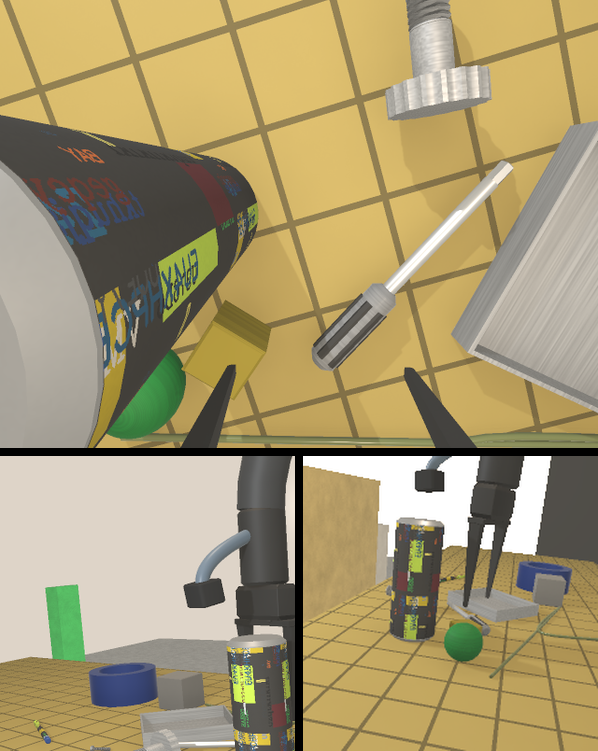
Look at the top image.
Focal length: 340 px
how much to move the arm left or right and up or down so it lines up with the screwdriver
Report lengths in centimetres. Right: 3.0 cm and up: 1.8 cm
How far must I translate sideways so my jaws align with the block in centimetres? Left: 3.7 cm
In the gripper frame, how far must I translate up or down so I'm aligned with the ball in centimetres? Down: 1.8 cm
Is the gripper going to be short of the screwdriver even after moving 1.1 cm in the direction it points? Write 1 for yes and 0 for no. 1
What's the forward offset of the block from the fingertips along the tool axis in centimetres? About 1.6 cm
